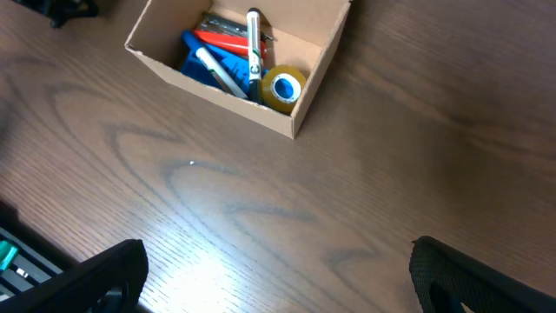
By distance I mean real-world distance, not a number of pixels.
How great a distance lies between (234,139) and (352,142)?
150 mm

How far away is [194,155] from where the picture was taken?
0.367 metres

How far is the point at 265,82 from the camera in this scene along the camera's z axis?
33.5cm

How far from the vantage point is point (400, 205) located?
0.342 meters

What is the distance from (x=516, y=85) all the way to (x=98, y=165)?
551 mm

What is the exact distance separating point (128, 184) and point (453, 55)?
18.02 inches

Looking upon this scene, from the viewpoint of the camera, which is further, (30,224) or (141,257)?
(30,224)

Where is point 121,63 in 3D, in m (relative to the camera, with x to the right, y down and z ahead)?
(-0.216, -0.128, 0.392)

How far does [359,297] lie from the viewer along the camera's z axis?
33.1 centimetres

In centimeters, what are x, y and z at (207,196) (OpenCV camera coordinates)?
(-8.7, 5.2, 35.9)

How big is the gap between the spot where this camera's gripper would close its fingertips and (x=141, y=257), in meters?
0.045

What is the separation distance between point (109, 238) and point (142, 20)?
0.268 m

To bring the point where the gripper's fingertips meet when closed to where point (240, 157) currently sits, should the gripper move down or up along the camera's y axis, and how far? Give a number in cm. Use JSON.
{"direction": "up", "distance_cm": 3.2}

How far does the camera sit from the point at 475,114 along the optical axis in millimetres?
352

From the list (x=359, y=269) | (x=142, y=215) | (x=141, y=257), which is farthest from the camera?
(x=142, y=215)

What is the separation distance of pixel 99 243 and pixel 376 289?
35.0 centimetres

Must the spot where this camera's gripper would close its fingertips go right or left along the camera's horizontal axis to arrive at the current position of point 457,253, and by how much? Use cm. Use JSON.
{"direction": "right", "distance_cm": 5.1}

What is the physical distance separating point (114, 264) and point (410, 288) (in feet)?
1.138

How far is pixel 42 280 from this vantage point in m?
0.338

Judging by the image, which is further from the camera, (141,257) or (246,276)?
(246,276)

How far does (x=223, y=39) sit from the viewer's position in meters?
0.361

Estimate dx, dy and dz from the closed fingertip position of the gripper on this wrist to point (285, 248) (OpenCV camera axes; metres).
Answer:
(0.012, 0.079, 0.249)

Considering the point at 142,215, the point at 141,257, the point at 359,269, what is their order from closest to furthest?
the point at 141,257, the point at 359,269, the point at 142,215

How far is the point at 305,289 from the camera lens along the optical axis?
1.103 feet

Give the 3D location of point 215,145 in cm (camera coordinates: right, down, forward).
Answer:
(-7.9, -1.2, 36.7)

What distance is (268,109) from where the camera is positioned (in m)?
0.264
